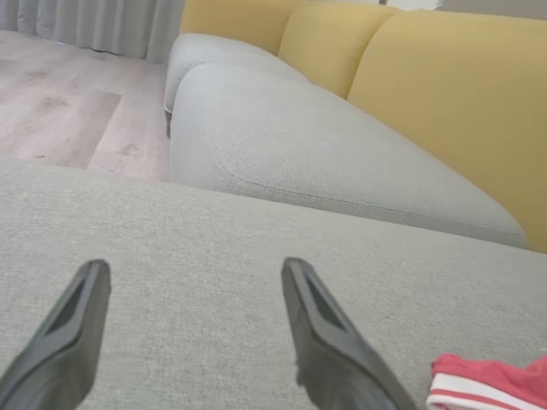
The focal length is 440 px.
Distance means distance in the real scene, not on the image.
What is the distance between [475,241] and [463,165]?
596mm

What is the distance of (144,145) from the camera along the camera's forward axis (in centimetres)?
165.9

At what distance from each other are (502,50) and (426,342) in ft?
3.144

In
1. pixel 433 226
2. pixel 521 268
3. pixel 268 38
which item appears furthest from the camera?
pixel 268 38

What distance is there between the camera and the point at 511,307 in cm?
38.2

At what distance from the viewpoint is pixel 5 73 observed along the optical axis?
82.61 inches

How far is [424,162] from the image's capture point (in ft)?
3.049

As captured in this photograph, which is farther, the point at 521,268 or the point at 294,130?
the point at 294,130

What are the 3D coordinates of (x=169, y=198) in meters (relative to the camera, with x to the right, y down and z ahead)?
(-0.096, -0.006, 0.406)

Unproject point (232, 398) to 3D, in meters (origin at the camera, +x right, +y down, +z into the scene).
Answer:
(-0.019, 0.096, 0.210)

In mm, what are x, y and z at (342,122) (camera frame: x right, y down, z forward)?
(157, -189, 1078)

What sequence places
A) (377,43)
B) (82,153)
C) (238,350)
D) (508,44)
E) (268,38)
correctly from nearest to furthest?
(238,350), (508,44), (82,153), (377,43), (268,38)

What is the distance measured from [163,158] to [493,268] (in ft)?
4.266

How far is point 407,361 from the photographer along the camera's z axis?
276 millimetres

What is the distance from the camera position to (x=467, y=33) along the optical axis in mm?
1203

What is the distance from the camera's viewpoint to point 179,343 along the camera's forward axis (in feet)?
0.756

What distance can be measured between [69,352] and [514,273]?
479 mm

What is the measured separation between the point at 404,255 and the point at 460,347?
0.123 m

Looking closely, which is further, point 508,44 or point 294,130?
point 508,44

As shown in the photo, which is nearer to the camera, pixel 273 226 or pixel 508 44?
pixel 273 226

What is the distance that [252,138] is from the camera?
77.7cm

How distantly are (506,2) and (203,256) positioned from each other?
5.189 ft

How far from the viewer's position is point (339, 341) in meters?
0.083
